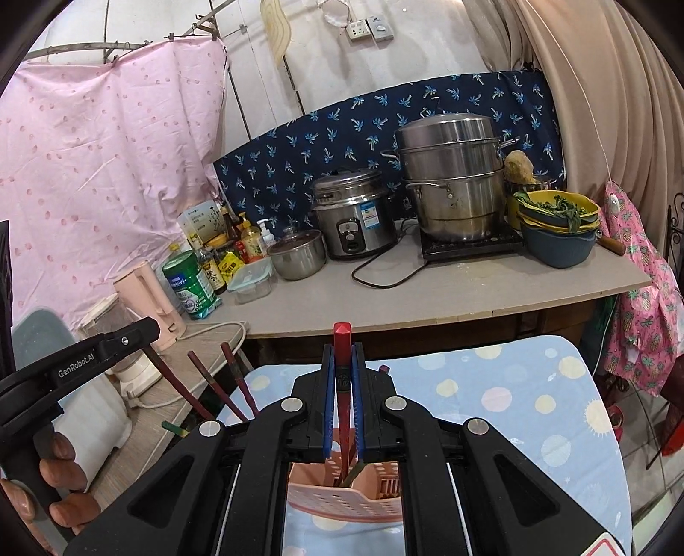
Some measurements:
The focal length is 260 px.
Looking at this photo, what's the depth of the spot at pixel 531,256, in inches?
about 22.2 in
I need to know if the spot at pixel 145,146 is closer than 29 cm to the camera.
no
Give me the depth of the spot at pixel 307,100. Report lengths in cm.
about 91.2 cm
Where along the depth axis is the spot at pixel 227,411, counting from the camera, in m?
about 0.457 m
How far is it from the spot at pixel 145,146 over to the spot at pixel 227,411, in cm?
about 96.5 cm
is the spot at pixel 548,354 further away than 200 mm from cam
yes
